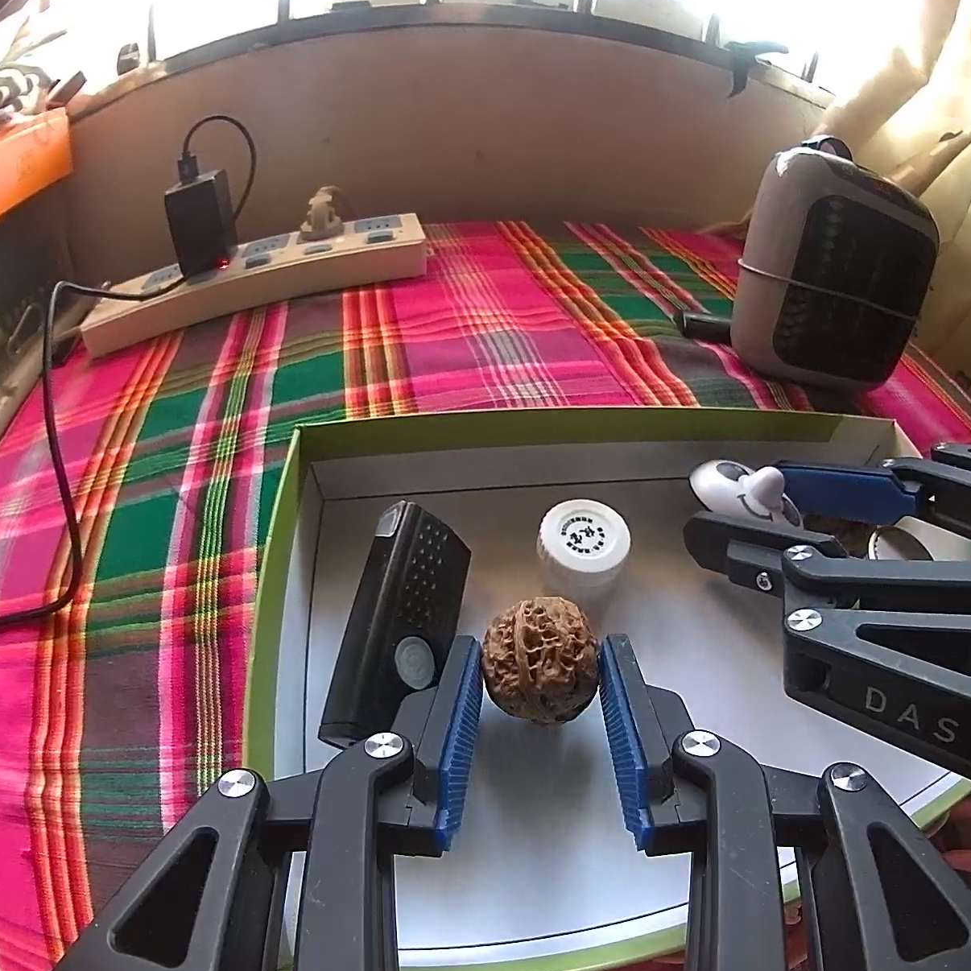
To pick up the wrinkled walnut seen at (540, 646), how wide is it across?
2.7 centimeters or so.
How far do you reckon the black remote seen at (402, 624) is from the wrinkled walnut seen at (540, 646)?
That's roughly 3.3 centimeters.
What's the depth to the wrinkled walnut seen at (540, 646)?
About 11.1 centimeters.
